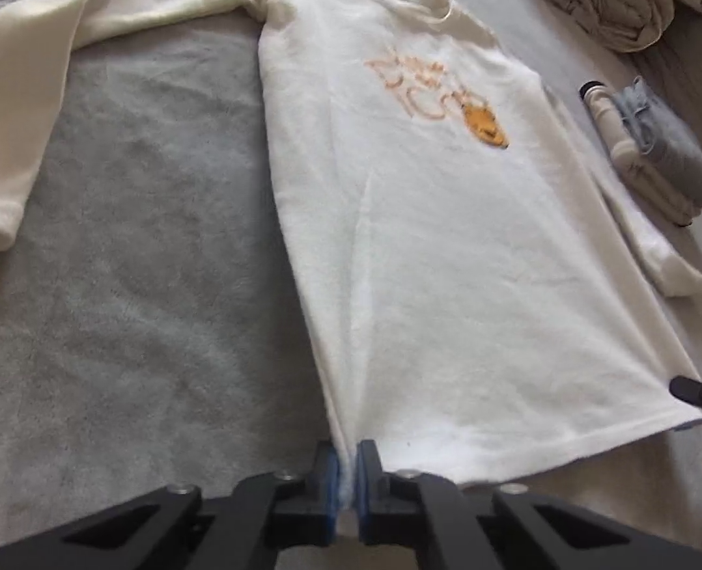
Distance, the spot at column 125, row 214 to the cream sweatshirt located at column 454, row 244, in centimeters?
~18 centimetres.
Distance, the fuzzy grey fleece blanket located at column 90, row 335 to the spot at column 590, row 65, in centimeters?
~94 centimetres.
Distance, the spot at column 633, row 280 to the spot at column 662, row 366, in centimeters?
~8 centimetres.
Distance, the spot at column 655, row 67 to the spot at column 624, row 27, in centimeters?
~15 centimetres.
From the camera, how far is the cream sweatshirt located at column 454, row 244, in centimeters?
~28 centimetres.
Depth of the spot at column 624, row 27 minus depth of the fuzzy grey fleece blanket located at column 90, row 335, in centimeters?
~80 centimetres.
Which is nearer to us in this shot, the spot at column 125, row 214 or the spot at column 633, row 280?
The spot at column 125, row 214.
